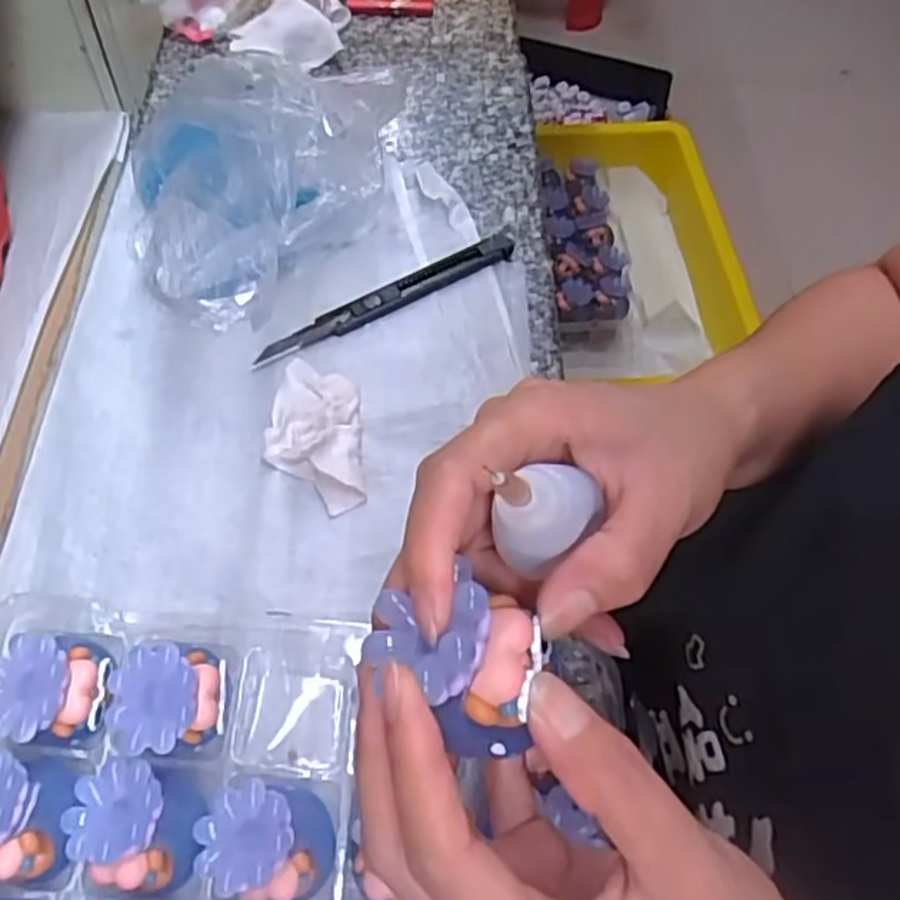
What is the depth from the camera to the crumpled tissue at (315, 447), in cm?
39.4
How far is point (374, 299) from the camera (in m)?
0.440
